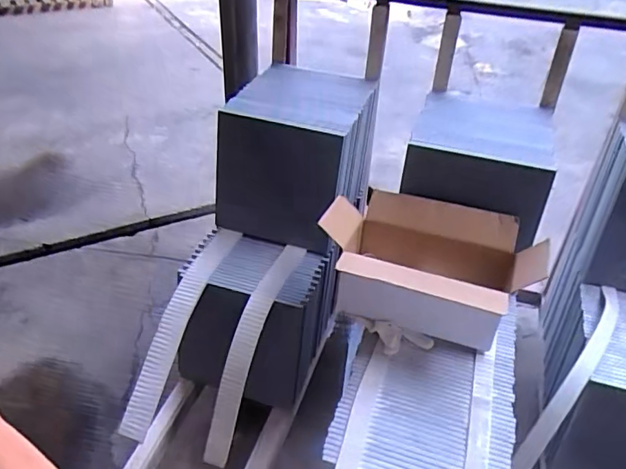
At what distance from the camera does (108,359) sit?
1.656m

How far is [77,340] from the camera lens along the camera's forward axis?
173.2 centimetres

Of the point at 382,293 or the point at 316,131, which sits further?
the point at 382,293

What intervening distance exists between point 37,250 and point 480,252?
1.764m

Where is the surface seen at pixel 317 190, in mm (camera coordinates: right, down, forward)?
(12, -109, 1296)

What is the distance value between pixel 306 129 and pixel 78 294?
1181 millimetres

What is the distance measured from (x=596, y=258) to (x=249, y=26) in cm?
113.6

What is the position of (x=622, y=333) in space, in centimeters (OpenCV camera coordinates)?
(66.5, 21.2, 113.2)

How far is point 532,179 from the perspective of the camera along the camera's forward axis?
1143mm

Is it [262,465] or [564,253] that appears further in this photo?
[564,253]

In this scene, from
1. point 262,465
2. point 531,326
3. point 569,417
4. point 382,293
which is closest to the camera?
point 569,417

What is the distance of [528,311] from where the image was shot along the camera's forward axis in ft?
5.926

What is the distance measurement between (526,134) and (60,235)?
1827 mm

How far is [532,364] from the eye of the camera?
1539mm

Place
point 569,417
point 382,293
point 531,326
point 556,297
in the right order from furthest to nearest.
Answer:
point 531,326 → point 556,297 → point 382,293 → point 569,417

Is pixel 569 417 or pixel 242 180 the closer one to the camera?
pixel 569 417

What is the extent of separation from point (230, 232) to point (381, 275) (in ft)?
1.625

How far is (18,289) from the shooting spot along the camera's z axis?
6.261 feet

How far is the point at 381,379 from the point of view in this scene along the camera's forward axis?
1.012 m

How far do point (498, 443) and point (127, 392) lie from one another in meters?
1.084

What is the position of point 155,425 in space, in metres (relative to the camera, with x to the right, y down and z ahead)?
(-0.373, 0.453, 1.251)

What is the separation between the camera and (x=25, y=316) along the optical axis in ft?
5.955

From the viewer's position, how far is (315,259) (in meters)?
1.278
